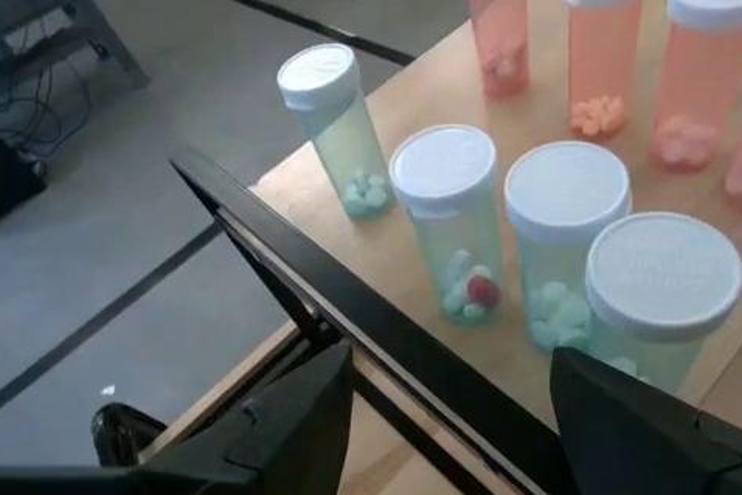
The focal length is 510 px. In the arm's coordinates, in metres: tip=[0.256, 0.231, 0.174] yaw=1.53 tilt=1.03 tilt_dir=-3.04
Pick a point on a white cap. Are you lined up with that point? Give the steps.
White cap: at (666, 269)
Where the gripper would land if lowered vertically: (467, 384)
Error right in the picture: about 0.045 m
Error up in the picture: about 0.014 m
Picture right, in the arm's axes = (cos(yaw), sin(yaw)) = (cos(1.53), sin(1.53)) = (0.041, 0.999)
Picture up, in the arm's axes = (-sin(yaw), cos(yaw)) = (-0.999, 0.041)
Move = error right * picture right + error up * picture up = 0.045 * (0.041, 0.999) + 0.014 * (-0.999, 0.041) = (-0.012, 0.046) m
Goal = tip + move = (0.256, 0.231) + (-0.012, 0.046) = (0.244, 0.277) m
Distance to move = sqrt((-0.012)^2 + 0.046^2) = 0.048 m
Lined up (within 0.02 m)? 0.048 >= 0.02, so no
